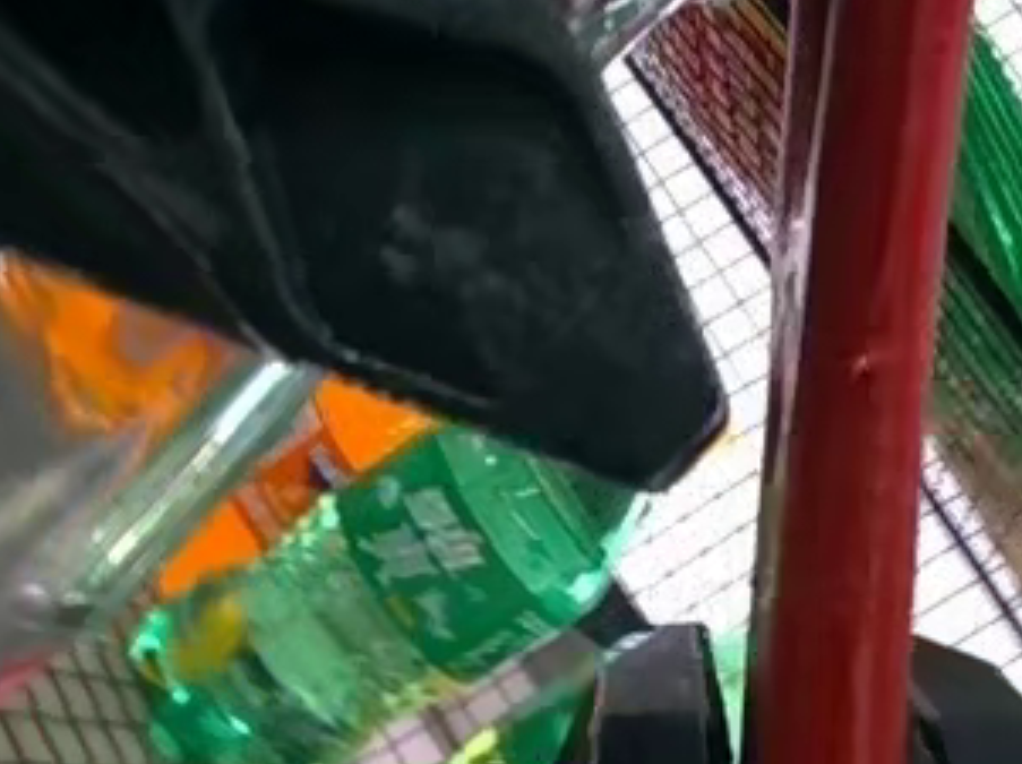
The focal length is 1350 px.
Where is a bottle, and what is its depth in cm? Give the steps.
Position in the image: (449, 561)
Edges: (320, 503), (442, 695)
Size in pixels = sqrt((442 - 320)^2 + (695 - 503)^2) = 227 px
True size ≈ 5.6 cm
Depth = focal length * true size / size in pixels = 1350 * 5.6 / 227 = 33.3 cm
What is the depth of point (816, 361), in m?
0.06
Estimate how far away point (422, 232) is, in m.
0.06
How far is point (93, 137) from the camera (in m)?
0.05
